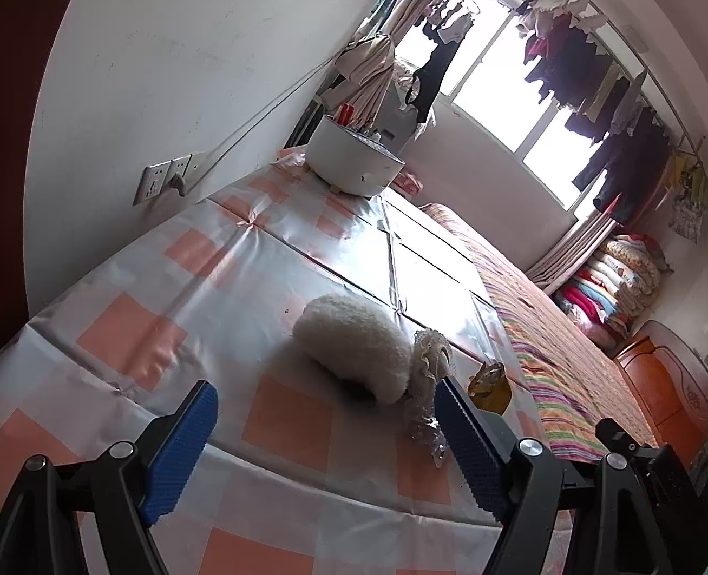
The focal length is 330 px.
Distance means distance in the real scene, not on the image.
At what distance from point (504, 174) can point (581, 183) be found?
0.696 meters

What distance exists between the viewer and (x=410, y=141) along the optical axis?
1.952 metres

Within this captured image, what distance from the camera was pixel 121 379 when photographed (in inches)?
5.59

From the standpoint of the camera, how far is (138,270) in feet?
0.674

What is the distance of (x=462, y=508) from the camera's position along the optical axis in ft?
0.702

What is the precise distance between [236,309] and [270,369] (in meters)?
0.056

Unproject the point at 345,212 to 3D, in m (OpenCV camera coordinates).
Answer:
(-0.014, -0.132, 0.575)

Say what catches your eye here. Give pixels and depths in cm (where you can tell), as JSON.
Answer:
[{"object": "striped bed", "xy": [559, 359]}, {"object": "checked tablecloth", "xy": [131, 326], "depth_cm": 17.0}, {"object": "crinkled blister pack", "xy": [426, 432], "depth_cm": 23.7}, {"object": "yellow wrapper", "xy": [489, 386], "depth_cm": 30.4}, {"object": "fluffy white slipper", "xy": [353, 343], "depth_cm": 23.4}]

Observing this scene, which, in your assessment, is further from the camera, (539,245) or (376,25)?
(539,245)

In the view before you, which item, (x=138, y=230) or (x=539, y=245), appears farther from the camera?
(x=539, y=245)

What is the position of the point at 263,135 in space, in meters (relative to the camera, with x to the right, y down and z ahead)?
(-0.317, -0.553, 1.083)

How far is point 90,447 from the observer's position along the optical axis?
10.4cm

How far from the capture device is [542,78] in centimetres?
175.9

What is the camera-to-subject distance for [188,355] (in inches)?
7.26

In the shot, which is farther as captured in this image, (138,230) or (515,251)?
(515,251)

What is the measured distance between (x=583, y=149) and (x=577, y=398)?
2.708 m

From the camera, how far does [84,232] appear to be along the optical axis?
0.410m

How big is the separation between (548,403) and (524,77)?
249.8 centimetres
